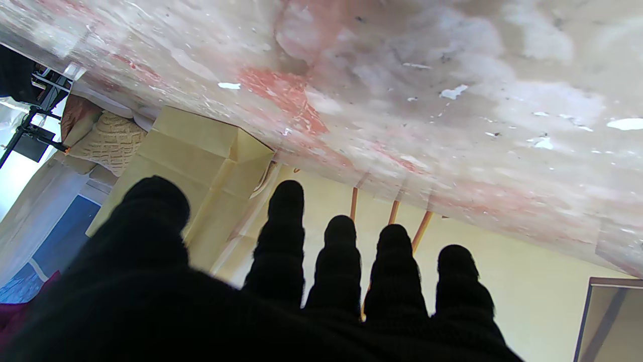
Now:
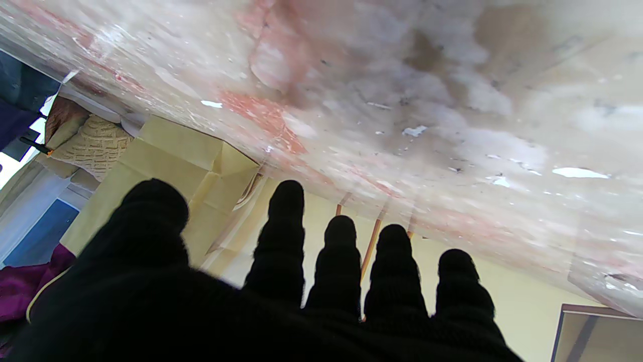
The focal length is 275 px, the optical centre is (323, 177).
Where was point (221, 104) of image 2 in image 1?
[239, 85]
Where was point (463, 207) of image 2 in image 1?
[494, 178]
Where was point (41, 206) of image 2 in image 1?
[64, 203]
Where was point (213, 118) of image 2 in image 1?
[229, 103]
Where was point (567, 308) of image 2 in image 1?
[595, 282]
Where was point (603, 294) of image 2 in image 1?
[633, 265]
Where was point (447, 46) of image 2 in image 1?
out of view
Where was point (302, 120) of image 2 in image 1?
[326, 94]
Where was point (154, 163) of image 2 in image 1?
[172, 153]
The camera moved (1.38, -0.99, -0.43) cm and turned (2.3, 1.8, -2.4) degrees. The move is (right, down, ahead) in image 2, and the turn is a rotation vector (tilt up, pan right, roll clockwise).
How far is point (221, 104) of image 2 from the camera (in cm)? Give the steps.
Match in image 1: (239, 85)
Lens distortion: small
Corrected for the turn = (239, 85) rotated by (-2.3, -1.8, 2.4) degrees = (234, 93)
Disparity in x = 234 - 221 = 13 px
Pixels from centre = 234 - 323 = -89 px
Depth = (focal length * move right - pixels from centre * move ahead) / disparity = (275 * 1.38 - (-89) * (-0.43)) / 13 = (379.5 - 38.27) / 13 = 341.23 / 13 = 26.2 cm
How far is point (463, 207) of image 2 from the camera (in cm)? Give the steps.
Match in image 1: (494, 178)
Lens distortion: small
Corrected for the turn = (494, 178) rotated by (-2.3, -1.8, 2.4) degrees = (482, 196)
Disparity in x = 482 - 463 = 19 px
Pixels from centre = 482 - 323 = 159 px
Depth = (focal length * move right - pixels from centre * move ahead) / disparity = (275 * 1.38 - 159 * (-0.43)) / 19 = (379.5 - (-68.37)) / 19 = 447.87 / 19 = 23.6 cm
